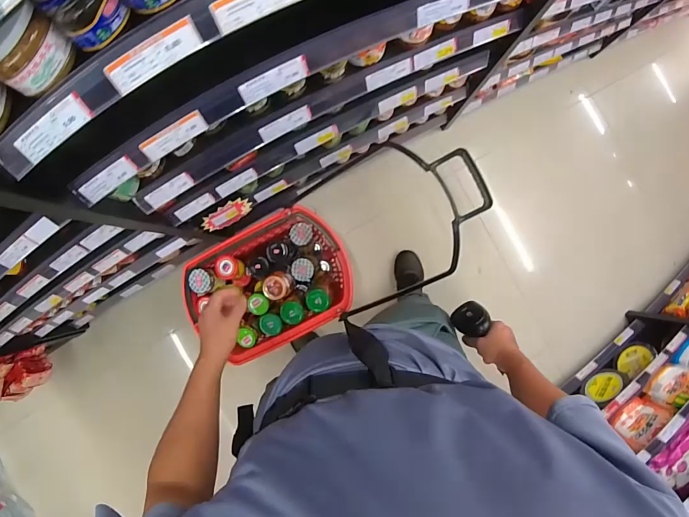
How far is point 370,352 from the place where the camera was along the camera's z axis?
1.371ft

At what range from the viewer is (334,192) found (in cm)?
142.0

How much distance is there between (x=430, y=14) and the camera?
0.478 m

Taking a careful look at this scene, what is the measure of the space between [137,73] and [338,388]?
37.3 cm

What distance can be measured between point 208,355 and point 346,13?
0.501 m

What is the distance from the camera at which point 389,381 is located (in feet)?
1.330

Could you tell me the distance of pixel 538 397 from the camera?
51.4 centimetres

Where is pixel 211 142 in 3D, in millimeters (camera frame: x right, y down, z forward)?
(-233, -192, 632)

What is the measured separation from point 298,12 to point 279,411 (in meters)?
0.446

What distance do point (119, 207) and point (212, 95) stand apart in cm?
30.0

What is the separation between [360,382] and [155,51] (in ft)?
1.263

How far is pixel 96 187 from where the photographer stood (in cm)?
47.1

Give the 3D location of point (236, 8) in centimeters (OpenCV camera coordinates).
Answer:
(-10.7, -22.3, 30.0)

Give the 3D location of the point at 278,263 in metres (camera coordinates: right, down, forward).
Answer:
(-0.193, 0.017, 1.153)

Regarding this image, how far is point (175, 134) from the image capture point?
0.475m

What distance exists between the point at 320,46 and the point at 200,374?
0.475m

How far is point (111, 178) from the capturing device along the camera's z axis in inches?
18.80

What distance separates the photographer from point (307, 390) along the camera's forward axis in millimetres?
414
